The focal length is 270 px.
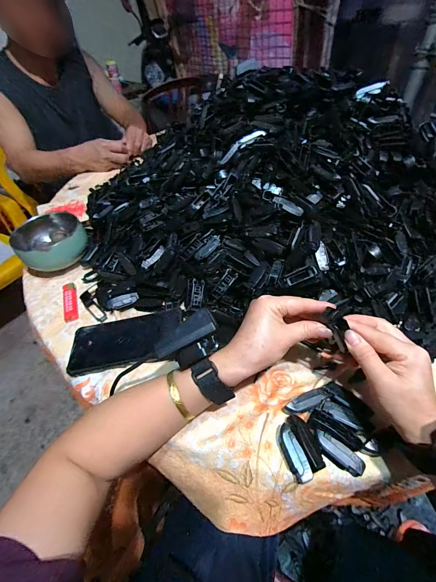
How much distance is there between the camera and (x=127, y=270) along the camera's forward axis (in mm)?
459

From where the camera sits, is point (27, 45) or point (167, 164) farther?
point (27, 45)

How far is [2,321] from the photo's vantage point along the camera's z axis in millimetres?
1387

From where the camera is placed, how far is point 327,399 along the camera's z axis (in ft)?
1.051

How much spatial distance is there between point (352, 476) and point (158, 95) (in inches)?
68.08

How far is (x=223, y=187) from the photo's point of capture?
43.1cm

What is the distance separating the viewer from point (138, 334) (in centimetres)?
40.3

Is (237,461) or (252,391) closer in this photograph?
(237,461)

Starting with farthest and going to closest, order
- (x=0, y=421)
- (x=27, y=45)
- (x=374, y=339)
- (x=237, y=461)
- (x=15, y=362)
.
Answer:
(x=15, y=362) → (x=0, y=421) → (x=27, y=45) → (x=237, y=461) → (x=374, y=339)

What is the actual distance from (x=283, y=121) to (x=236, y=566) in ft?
2.097

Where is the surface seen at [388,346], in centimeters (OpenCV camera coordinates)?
(16.4, 5.3, 26.0)

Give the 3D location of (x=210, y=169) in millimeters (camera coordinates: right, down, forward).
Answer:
(-13, -203, 454)

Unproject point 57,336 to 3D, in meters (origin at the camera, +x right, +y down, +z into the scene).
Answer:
(-0.247, 0.071, 0.416)

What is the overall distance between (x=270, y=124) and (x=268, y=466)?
1.647 ft

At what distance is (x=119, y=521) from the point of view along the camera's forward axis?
16.41 inches

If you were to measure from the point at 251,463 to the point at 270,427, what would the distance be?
4.2 cm

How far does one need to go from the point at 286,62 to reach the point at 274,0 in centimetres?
36.9

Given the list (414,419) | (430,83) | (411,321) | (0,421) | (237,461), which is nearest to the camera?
(414,419)

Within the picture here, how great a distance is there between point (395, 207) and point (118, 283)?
1.503 ft

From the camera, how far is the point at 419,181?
44.0 centimetres

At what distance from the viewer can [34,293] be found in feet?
1.586

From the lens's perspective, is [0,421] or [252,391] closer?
[252,391]

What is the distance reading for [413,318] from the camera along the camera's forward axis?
14.97 inches
